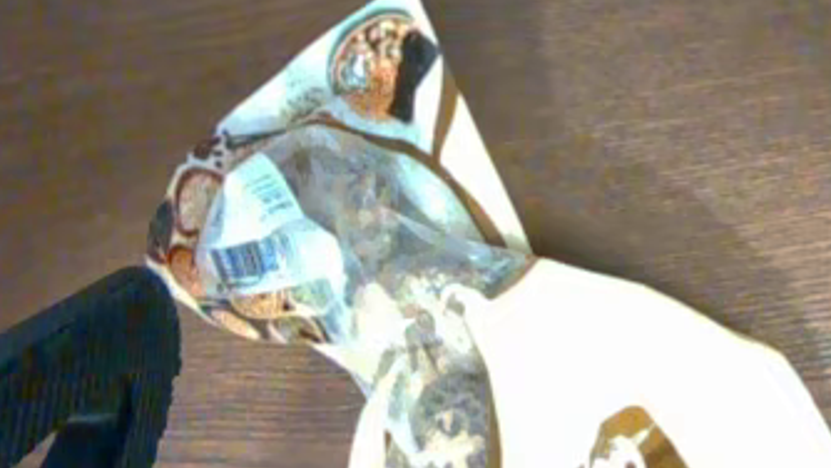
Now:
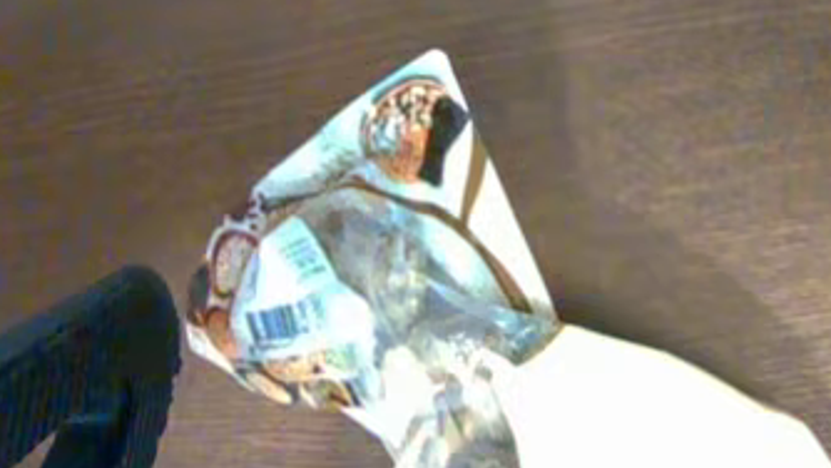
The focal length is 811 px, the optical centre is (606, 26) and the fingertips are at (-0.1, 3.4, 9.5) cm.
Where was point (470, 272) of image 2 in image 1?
[442, 207]
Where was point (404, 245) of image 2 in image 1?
[374, 181]
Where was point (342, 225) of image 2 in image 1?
[309, 162]
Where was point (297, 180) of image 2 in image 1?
[263, 117]
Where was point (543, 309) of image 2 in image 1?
[517, 243]
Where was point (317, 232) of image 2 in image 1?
[283, 169]
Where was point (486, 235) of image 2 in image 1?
[458, 170]
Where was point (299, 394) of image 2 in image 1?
[269, 331]
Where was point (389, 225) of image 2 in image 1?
[358, 162]
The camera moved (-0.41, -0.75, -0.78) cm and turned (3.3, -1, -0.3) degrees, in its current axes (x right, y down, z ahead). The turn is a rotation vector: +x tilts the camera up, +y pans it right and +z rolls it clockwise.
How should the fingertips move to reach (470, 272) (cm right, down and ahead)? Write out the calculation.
In image 1: (442, 207)
Lens distortion: small
Without the rotation = (442, 207) rotated by (-3.3, 1, 0.3) degrees = (453, 255)
Shift in x = 453 - 470 = -17 px
Pixels from centre = 453 - 606 = -153 px
Depth = (focal length * move right - pixels from centre * move ahead) / shift = (811 * (-0.41) - (-153) * (-0.78)) / (-17) = (-332.51 - 119.34) / (-17) = -451.85 / (-17) = 26.6 cm
Right of the camera = (x - centre x) * depth / focal length = (470 - 606) * 26.6 / 811 = -4.5 cm
Down from the camera = (y - centre y) * depth / focal length = (272 - 26) * 26.6 / 811 = 8.1 cm
Offset = (right, down, depth) - fingertips = (-4.5, 8.1, 26.6) - (-0.1, 3.4, 9.5) = (-4.4, 4.7, 17.1) cm
Would closing now pinch that exact spot? no
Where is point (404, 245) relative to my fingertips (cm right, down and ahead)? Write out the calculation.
In image 1: (374, 181)
Lens distortion: small
Without the rotation = (374, 181) rotated by (-3.3, 1, 0.3) degrees = (385, 228)
Shift in x = 385 - 404 = -19 px
Pixels from centre = 385 - 606 = -221 px
Depth = (focal length * move right - pixels from centre * move ahead) / shift = (811 * (-0.41) - (-221) * (-0.78)) / (-19) = (-332.51 - 172.38) / (-19) = -504.89 / (-19) = 26.6 cm
Right of the camera = (x - centre x) * depth / focal length = (404 - 606) * 26.6 / 811 = -6.6 cm
Down from the camera = (y - centre y) * depth / focal length = (245 - 26) * 26.6 / 811 = 7.2 cm
Offset = (right, down, depth) - fingertips = (-6.6, 7.2, 26.6) - (-0.1, 3.4, 9.5) = (-6.5, 3.8, 17.1) cm
Would closing now pinch that exact spot? no
